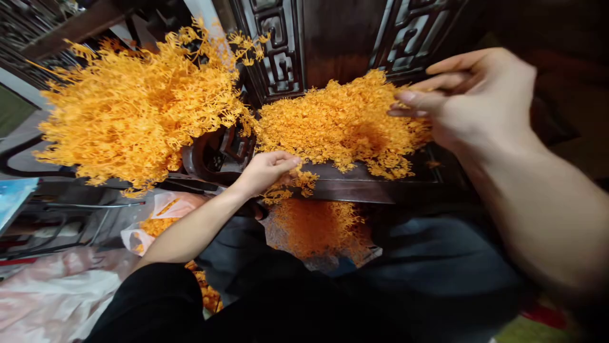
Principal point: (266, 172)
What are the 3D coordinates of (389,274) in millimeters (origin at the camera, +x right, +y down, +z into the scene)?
(233, 258, 283)

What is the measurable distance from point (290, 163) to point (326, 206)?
374mm

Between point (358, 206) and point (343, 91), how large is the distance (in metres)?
0.51

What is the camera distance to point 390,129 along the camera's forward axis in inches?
15.08

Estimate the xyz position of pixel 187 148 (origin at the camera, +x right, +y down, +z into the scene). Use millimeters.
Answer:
(-155, -61, 292)

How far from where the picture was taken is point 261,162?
243 millimetres

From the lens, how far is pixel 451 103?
15.4 centimetres

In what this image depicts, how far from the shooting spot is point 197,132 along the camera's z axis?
279 millimetres

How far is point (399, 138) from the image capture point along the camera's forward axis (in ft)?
1.31

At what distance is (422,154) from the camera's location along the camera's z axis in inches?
15.82

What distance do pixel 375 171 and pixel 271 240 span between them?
59.1 centimetres

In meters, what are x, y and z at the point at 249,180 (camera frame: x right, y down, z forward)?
(-0.026, 0.017, 0.233)

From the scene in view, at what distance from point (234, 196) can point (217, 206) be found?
0.03 m

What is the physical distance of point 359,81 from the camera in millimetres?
430

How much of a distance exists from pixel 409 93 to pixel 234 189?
29.2 cm

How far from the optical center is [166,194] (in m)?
0.66

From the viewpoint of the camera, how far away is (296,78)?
49.7cm
